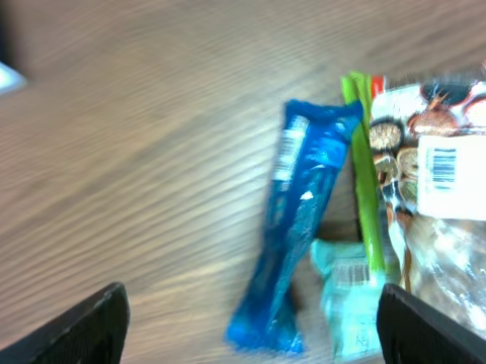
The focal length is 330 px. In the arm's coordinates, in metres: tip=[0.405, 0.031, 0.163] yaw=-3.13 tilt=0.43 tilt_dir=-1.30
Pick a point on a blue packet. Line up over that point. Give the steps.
Blue packet: pixel (320, 125)
Going straight down, the gripper lands at: (274, 229)
Gap right in the picture ≈ 0.031 m
Gap up in the picture ≈ 0.072 m
Picture right, in the arm's axes = (cos(yaw), sin(yaw)) = (cos(-3.13), sin(-3.13)) = (-1.000, -0.012)
Picture up, in the arm's axes = (-sin(yaw), cos(yaw)) = (0.012, -1.000)
Move = gap right × picture right + gap up × picture up = 0.031 × (-1.000, -0.012) + 0.072 × (0.012, -1.000) = (-0.030, -0.072) m
New position = tip + move = (0.405, 0.031) + (-0.030, -0.072) = (0.375, -0.041) m
Distance to move = √((-0.030)² + (-0.072)²) = 0.078 m
Lined up already (within 0.02 m)? 0.078 ≥ 0.02, so no
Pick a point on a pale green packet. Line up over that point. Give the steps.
Pale green packet: pixel (351, 291)
Going straight down, the gripper lands at: (274, 229)
Gap right in the picture ≈ 0.053 m
Gap up in the picture ≈ -0.044 m
Picture right, in the arm's axes = (cos(yaw), sin(yaw)) = (cos(-3.13), sin(-3.13)) = (-1.000, -0.012)
Picture up, in the arm's axes = (-sin(yaw), cos(yaw)) = (0.012, -1.000)
Move = gap right × picture right + gap up × picture up = 0.053 × (-1.000, -0.012) + (-0.044) × (0.012, -1.000) = (-0.054, 0.043) m
New position = tip + move = (0.405, 0.031) + (-0.054, 0.043) = (0.351, 0.074) m
Distance to move = √((-0.054)² + 0.043²) = 0.069 m
Lined up already (within 0.02 m)? 0.069 ≥ 0.02, so no
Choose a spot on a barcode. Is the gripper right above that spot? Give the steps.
Barcode: pixel (443, 156)
Going straight down, the gripper lands at: (274, 229)
Gap right in the picture ≈ 0.085 m
Gap up in the picture ≈ 0.047 m
Picture right, in the arm's axes = (cos(yaw), sin(yaw)) = (cos(-3.13), sin(-3.13)) = (-1.000, -0.012)
Picture up, in the arm's axes = (-sin(yaw), cos(yaw)) = (0.012, -1.000)
Move = gap right × picture right + gap up × picture up = 0.085 × (-1.000, -0.012) + 0.047 × (0.012, -1.000) = (-0.084, -0.048) m
New position = tip + move = (0.405, 0.031) + (-0.084, -0.048) = (0.321, -0.017) m
Distance to move = √((-0.084)² + (-0.048)²) = 0.097 m
Lined up (within 0.02 m)? 0.097 ≥ 0.02, so no
